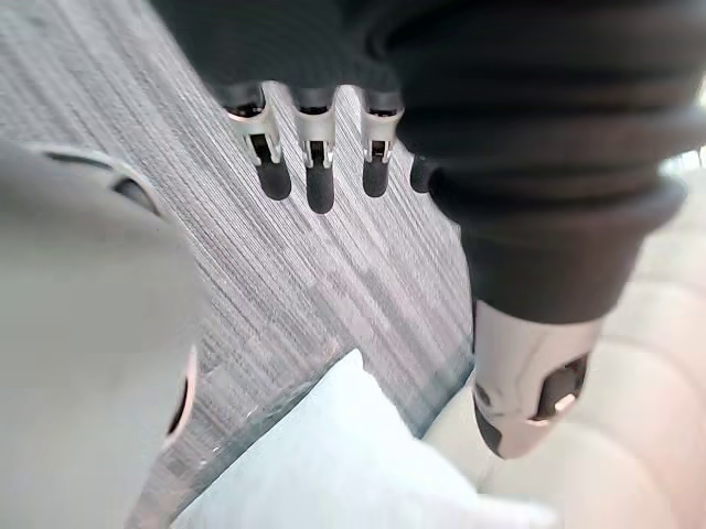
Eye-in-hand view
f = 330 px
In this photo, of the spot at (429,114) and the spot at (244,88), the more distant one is the spot at (244,88).
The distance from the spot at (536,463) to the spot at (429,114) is twenty-five inches.
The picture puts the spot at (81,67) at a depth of eighteen inches.
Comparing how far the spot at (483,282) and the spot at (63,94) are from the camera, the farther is the spot at (63,94).
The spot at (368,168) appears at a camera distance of seven inches.
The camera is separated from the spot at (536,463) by twenty-one inches.
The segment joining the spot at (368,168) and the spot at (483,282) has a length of five inches.
